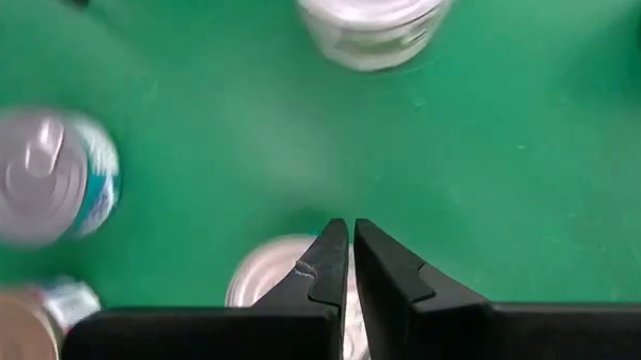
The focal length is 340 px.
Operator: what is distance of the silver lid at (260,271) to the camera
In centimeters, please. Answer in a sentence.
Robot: From the viewpoint of this photo, the silver lid at (260,271) is 20.4 cm away.
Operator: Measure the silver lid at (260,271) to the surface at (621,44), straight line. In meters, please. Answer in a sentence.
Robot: A string stretched from the silver lid at (260,271) to the surface at (621,44) would measure 0.263 m.
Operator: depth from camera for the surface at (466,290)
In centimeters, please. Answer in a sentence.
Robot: Relative to the camera, the surface at (466,290) sits at a depth of 6.2 cm.
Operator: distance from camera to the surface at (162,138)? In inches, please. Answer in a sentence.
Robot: The surface at (162,138) appears at a camera distance of 9.5 in.
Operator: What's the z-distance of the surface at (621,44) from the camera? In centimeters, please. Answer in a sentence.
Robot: The distance from the camera to the surface at (621,44) is 20.5 cm.
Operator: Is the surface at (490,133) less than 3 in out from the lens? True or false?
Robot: false
